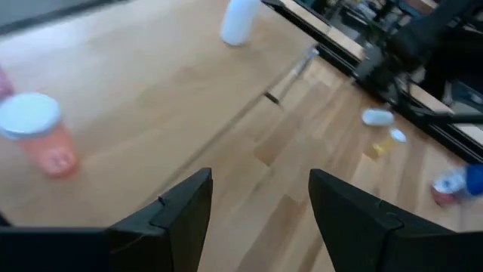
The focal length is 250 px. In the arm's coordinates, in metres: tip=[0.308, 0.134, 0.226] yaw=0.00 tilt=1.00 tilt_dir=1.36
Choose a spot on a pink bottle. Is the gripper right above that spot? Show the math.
Pink bottle: at (31, 120)
Where the gripper would land: (218, 233)
Error right in the picture ≈ -0.115 m
Error up in the picture ≈ 0.031 m
Picture right, in the arm's axes = (cos(yaw), sin(yaw)) = (cos(0.00), sin(0.00)) = (1.000, 0.000)
Picture up, in the arm's axes = (-sin(yaw), cos(yaw)) = (0.000, 1.000)
Move = error right × picture right + error up × picture up = -0.115 × (1.000, 0.000) + 0.031 × (0.000, 1.000) = (-0.115, 0.031) m
New position = tip + move = (0.308, 0.134) + (-0.115, 0.031) = (0.193, 0.165) m
Distance to move = √((-0.115)² + 0.031²) = 0.119 m
Lined up (within 0.02 m)? 0.119 ≥ 0.02, so no
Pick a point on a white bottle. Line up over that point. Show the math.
White bottle: at (235, 34)
Where the gripper would land: (218, 233)
Error right in the picture ≈ 0.002 m
Error up in the picture ≈ 0.222 m
Picture right, in the arm's axes = (cos(yaw), sin(yaw)) = (cos(0.00), sin(0.00)) = (1.000, 0.000)
Picture up, in the arm's axes = (-sin(yaw), cos(yaw)) = (0.000, 1.000)
Move = error right × picture right + error up × picture up = 0.002 × (1.000, 0.000) + 0.222 × (0.000, 1.000) = (0.002, 0.222) m
New position = tip + move = (0.308, 0.134) + (0.002, 0.222) = (0.310, 0.356) m
Distance to move = √(0.002² + 0.222²) = 0.222 m
Lined up before moving (within 0.02 m)? 0.222 ≥ 0.02, so no
